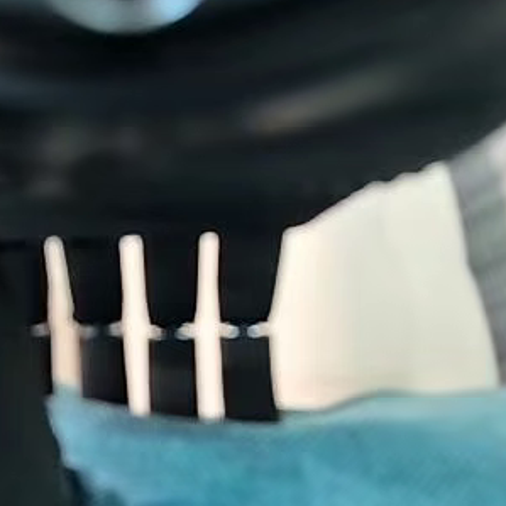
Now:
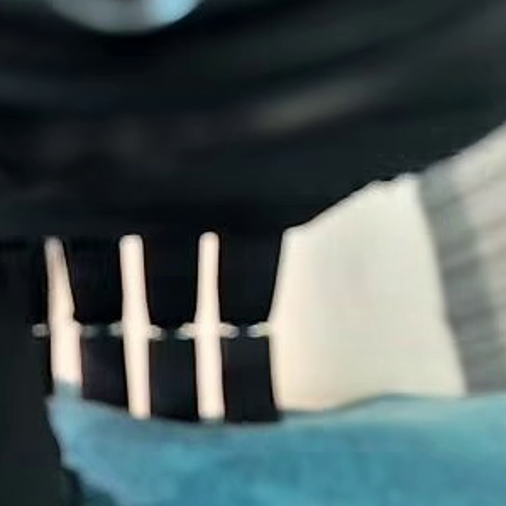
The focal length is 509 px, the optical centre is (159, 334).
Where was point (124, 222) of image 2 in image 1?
on the gripper
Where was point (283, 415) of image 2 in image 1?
on the gripper
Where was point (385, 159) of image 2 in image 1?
on the gripper
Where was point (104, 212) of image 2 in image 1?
on the gripper
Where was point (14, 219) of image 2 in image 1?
on the gripper
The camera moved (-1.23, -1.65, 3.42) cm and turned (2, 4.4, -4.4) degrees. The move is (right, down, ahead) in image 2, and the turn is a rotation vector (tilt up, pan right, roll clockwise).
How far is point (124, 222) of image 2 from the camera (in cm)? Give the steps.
In image 1: it moves with the camera, so can't triangulate
Estimated depth: about 7.2 cm
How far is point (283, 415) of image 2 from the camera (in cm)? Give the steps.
In image 1: it moves with the camera, so can't triangulate
Estimated depth: about 12.5 cm
